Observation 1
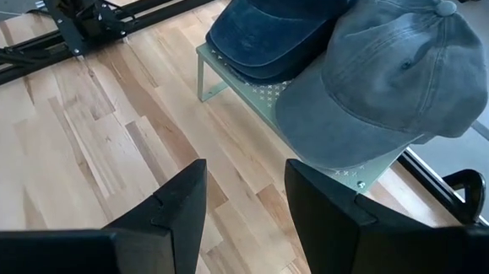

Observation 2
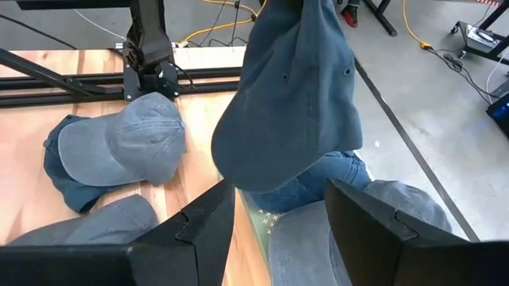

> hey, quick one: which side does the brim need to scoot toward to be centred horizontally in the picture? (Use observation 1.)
left
